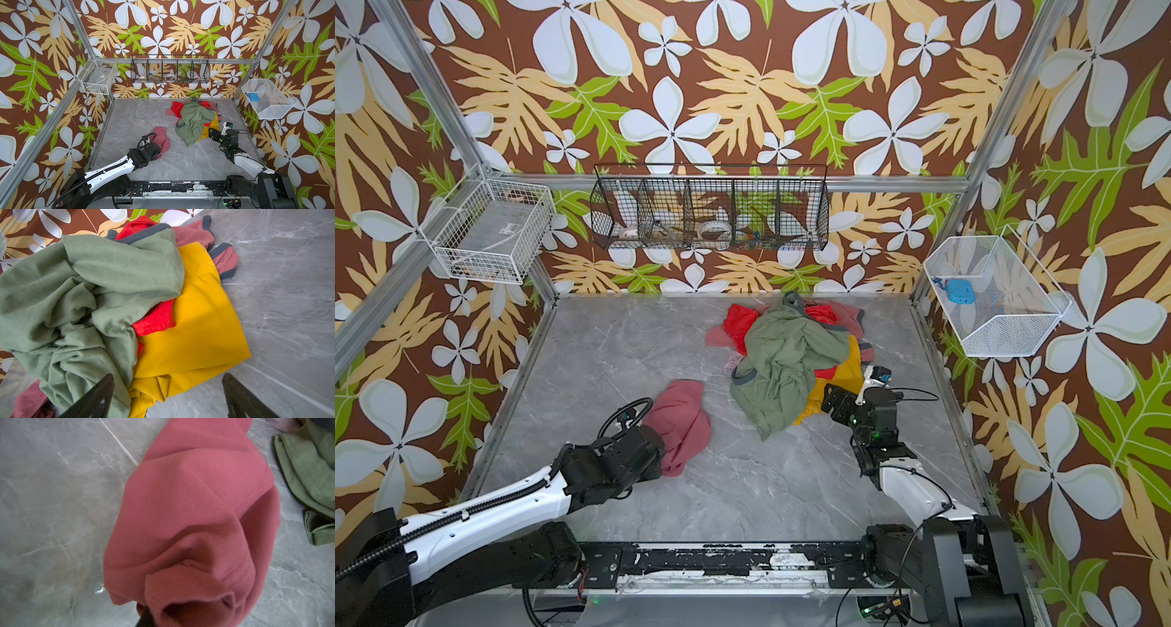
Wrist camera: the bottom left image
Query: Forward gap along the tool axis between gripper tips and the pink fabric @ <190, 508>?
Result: 0.027 m.
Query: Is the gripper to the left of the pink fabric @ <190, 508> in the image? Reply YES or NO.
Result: YES.
